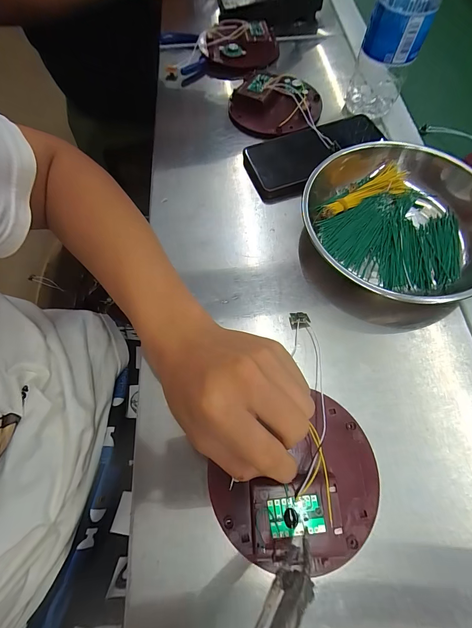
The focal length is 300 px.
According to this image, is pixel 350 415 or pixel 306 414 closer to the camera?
pixel 306 414

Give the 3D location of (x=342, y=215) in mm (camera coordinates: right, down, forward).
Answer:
(111, -103, 307)

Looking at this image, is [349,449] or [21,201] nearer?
[349,449]

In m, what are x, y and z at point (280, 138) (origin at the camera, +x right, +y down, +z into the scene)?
(0.054, -0.210, 0.355)

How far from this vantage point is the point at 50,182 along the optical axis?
270 mm

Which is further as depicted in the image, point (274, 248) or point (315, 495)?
point (274, 248)

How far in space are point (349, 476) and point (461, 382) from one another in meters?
0.125

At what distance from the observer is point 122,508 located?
1.085 ft

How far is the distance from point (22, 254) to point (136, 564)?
26.37 inches

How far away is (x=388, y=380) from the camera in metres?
0.248

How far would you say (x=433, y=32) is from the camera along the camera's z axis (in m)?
0.308

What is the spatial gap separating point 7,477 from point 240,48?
60.2cm

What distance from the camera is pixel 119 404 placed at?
0.357 meters

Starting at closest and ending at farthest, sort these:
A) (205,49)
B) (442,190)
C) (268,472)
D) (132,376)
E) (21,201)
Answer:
(268,472), (21,201), (442,190), (132,376), (205,49)

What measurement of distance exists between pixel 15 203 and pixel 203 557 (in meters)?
0.476

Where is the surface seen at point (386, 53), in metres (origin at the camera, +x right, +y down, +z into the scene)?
(0.161, -0.278, 0.314)

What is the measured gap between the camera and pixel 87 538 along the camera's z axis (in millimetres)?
301

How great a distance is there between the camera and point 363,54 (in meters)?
0.343

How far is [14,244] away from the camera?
248 millimetres

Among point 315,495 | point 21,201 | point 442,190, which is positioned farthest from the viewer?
point 442,190

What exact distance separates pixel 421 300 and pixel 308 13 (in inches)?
21.28

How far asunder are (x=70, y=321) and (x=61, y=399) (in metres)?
0.110

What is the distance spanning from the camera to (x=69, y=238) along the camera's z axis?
29.1cm
